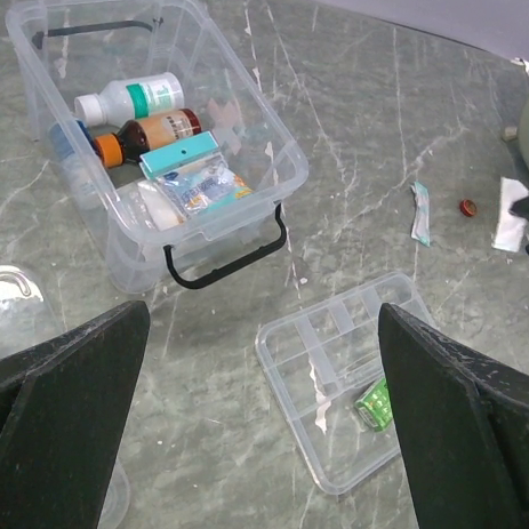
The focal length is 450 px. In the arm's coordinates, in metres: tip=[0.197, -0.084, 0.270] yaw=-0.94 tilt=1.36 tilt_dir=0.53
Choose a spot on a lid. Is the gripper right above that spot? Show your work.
Lid: pixel (89, 111)
Spot straight below the gripper: (152, 411)
Offset right in the picture ≈ -0.099 m
Offset up in the picture ≈ 0.254 m
Picture right, in the arm's axes = (cos(yaw), sin(yaw)) = (cos(-0.94), sin(-0.94)) = (0.590, -0.808)
Picture up, in the arm's axes = (-sin(yaw), cos(yaw)) = (0.808, 0.590)
Move = offset right · picture right + offset up · picture up = -0.099 · (0.590, -0.808) + 0.254 · (0.808, 0.590) = (0.147, 0.230) m
New position = tip + move = (0.197, -0.084) + (0.147, 0.230) = (0.344, 0.146) m
Length of the move = √(0.147² + 0.230²) = 0.273 m
Lined up (within 0.02 m)? 0.273 ≥ 0.02, so no
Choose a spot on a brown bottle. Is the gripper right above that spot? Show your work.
Brown bottle: pixel (142, 135)
Spot straight below the gripper: (152, 411)
Offset right in the picture ≈ -0.050 m
Offset up in the picture ≈ 0.236 m
Picture right, in the arm's axes = (cos(yaw), sin(yaw)) = (cos(-0.94), sin(-0.94)) = (0.590, -0.808)
Picture up, in the arm's axes = (-sin(yaw), cos(yaw)) = (0.808, 0.590)
Move = offset right · picture right + offset up · picture up = -0.050 · (0.590, -0.808) + 0.236 · (0.808, 0.590) = (0.161, 0.180) m
New position = tip + move = (0.197, -0.084) + (0.161, 0.180) = (0.358, 0.096) m
Length of the move = √(0.161² + 0.180²) = 0.241 m
Lined up (within 0.02 m)? 0.241 ≥ 0.02, so no
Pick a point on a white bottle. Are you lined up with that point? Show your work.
White bottle: pixel (127, 99)
Spot straight below the gripper: (152, 411)
Offset right in the picture ≈ -0.069 m
Offset up in the picture ≈ 0.273 m
Picture right, in the arm's axes = (cos(yaw), sin(yaw)) = (cos(-0.94), sin(-0.94)) = (0.590, -0.808)
Picture up, in the arm's axes = (-sin(yaw), cos(yaw)) = (0.808, 0.590)
Move = offset right · picture right + offset up · picture up = -0.069 · (0.590, -0.808) + 0.273 · (0.808, 0.590) = (0.180, 0.217) m
New position = tip + move = (0.197, -0.084) + (0.180, 0.217) = (0.377, 0.133) m
Length of the move = √(0.180² + 0.217²) = 0.282 m
Lined up (within 0.02 m)? 0.282 ≥ 0.02, so no
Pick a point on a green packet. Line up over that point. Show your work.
Green packet: pixel (374, 403)
Spot straight below the gripper: (152, 411)
Offset right in the picture ≈ 0.203 m
Offset up in the picture ≈ 0.018 m
Picture right, in the arm's axes = (cos(yaw), sin(yaw)) = (cos(-0.94), sin(-0.94)) = (0.590, -0.808)
Picture up, in the arm's axes = (-sin(yaw), cos(yaw)) = (0.808, 0.590)
Move = offset right · picture right + offset up · picture up = 0.203 · (0.590, -0.808) + 0.018 · (0.808, 0.590) = (0.134, -0.153) m
New position = tip + move = (0.197, -0.084) + (0.134, -0.153) = (0.331, -0.237) m
Length of the move = √(0.134² + (-0.153)²) = 0.203 m
Already lined up (within 0.02 m)? 0.203 ≥ 0.02, so no
